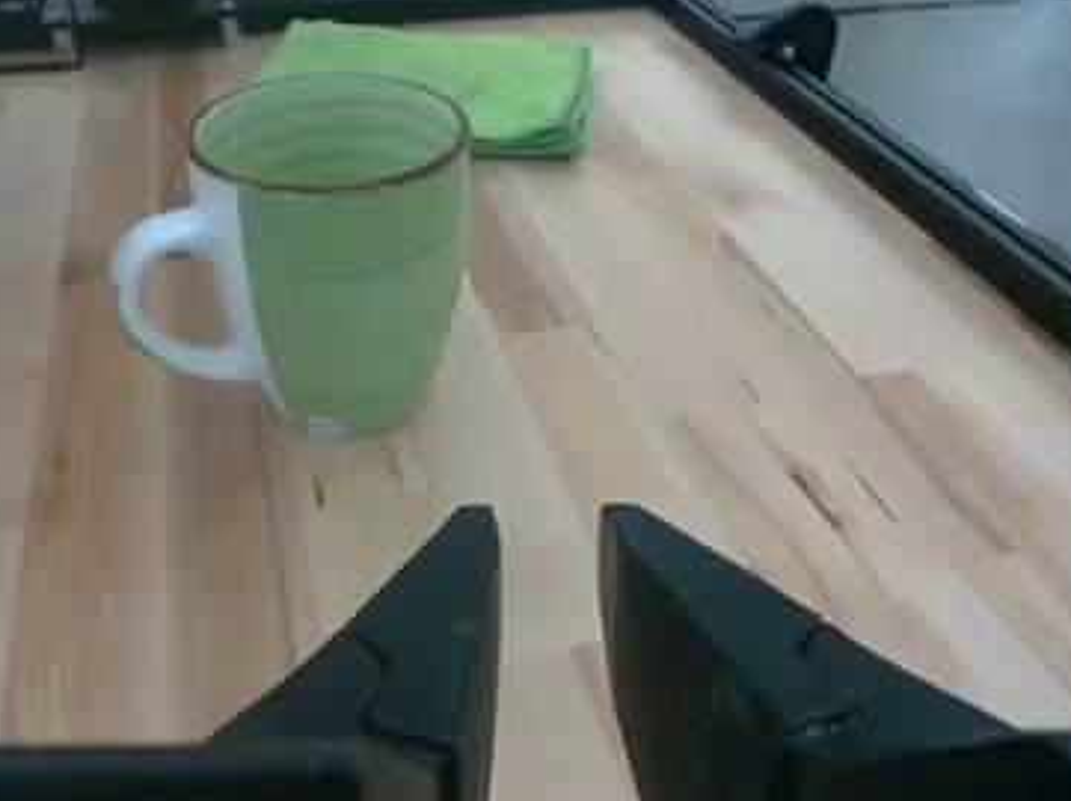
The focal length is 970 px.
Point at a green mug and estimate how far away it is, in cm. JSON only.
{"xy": [321, 221], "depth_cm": 27.4}
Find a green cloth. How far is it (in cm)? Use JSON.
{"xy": [514, 81], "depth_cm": 56.5}
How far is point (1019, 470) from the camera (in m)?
0.336
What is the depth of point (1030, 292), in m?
0.411
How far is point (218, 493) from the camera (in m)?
0.321
